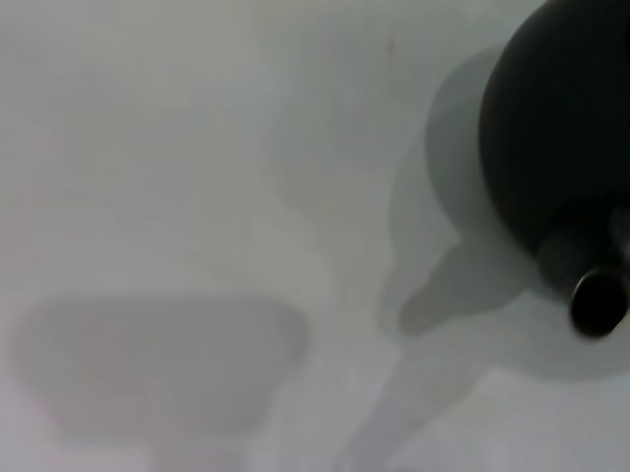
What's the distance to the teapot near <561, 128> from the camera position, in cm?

16.9 cm

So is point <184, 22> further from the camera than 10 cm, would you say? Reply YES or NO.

YES

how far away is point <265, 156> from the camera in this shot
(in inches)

9.7 in

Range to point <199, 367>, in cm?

21.1 cm

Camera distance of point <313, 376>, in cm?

21.2 cm

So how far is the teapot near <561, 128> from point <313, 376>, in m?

0.114 m

